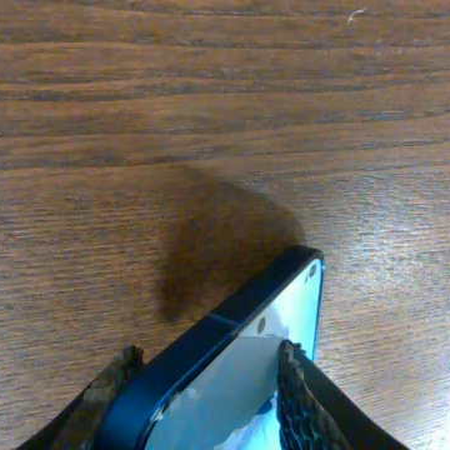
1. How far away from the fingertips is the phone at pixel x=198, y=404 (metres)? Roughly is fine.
roughly 0.02 metres
